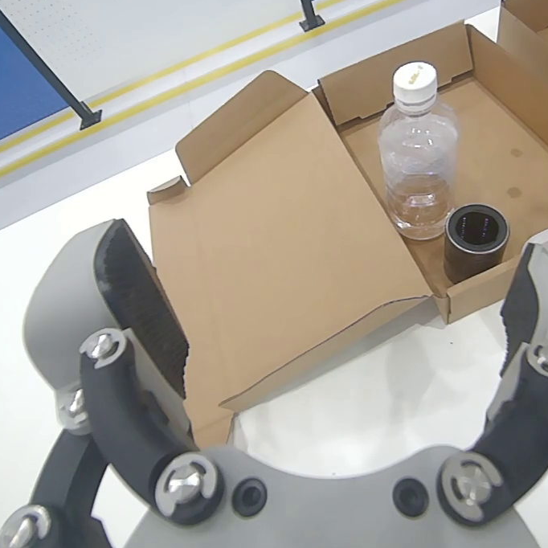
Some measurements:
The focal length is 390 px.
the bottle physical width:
6 centimeters
